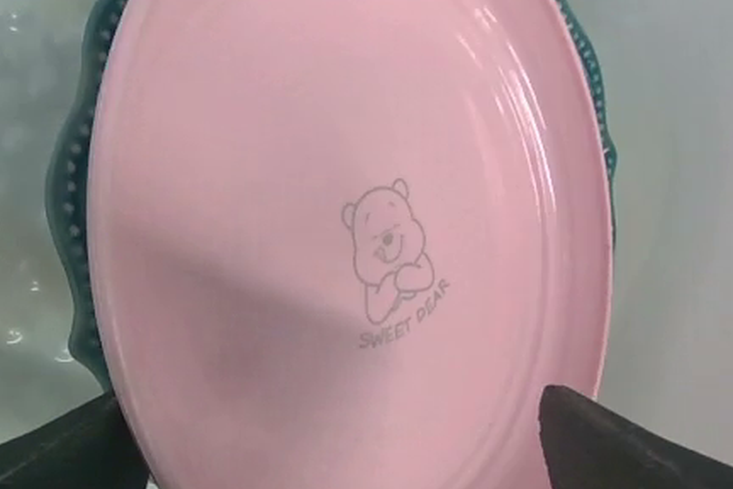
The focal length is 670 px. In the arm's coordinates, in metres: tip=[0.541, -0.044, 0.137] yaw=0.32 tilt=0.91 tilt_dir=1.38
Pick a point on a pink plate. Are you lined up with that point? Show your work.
Pink plate: pixel (350, 216)
Going straight down, the gripper lands at: (333, 395)
Gap right in the picture ≈ 0.005 m
Gap up in the picture ≈ 0.040 m
Picture right, in the arm's axes = (cos(yaw), sin(yaw)) = (cos(0.32), sin(0.32)) = (0.949, 0.315)
Picture up, in the arm's axes = (-sin(yaw), cos(yaw)) = (-0.315, 0.949)
Move = gap right · picture right + gap up · picture up = 0.005 · (0.949, 0.315) + 0.040 · (-0.315, 0.949) = (-0.008, 0.040) m
Goal = tip + move = (0.541, -0.044) + (-0.008, 0.040) = (0.533, -0.004) m
Distance to move = √((-0.008)² + 0.040²) = 0.041 m
Lined up (within 0.02 m)? 0.041 ≥ 0.02, so no
